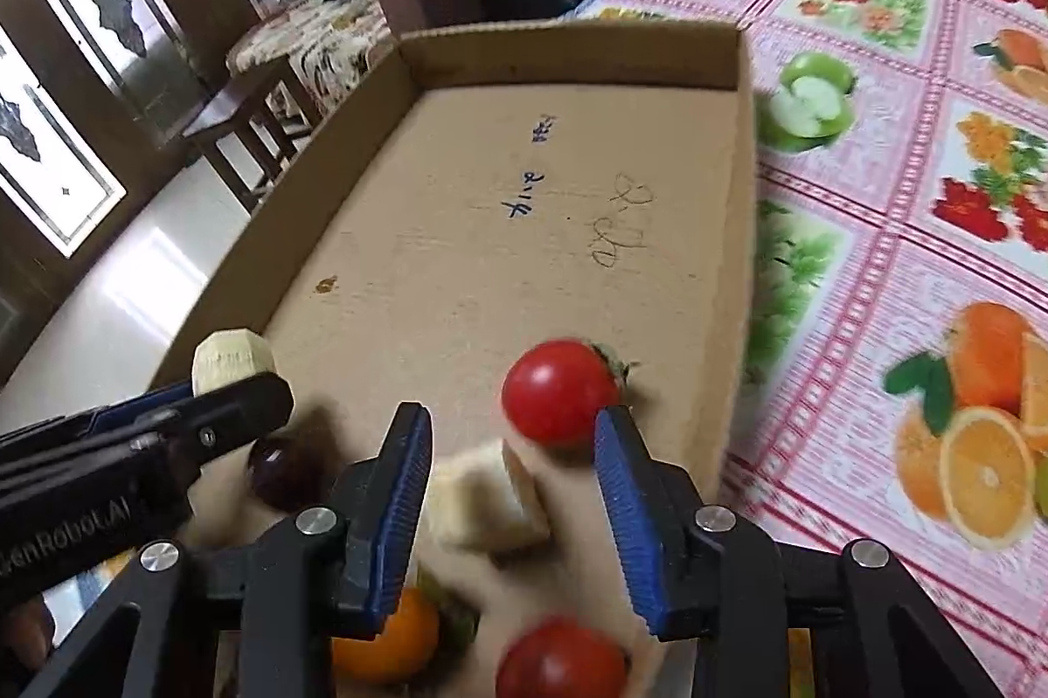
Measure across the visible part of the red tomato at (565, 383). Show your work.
Real size ~ 3.3 cm
Edges: (524, 435), (595, 347)
Size in the image = sqrt((595 - 524)**2 + (435 - 347)**2) = 113 px
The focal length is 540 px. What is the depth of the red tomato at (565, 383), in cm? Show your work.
Distance = focal length * real size / size in the image = 540 * 3.3 / 113 = 15.8 cm
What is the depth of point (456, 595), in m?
0.143
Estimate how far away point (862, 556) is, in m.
0.063
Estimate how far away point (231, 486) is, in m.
0.189
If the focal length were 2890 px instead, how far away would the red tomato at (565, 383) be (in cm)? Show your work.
Distance = focal length * real size / size in the image = 2890 * 3.3 / 113 = 84.4 cm
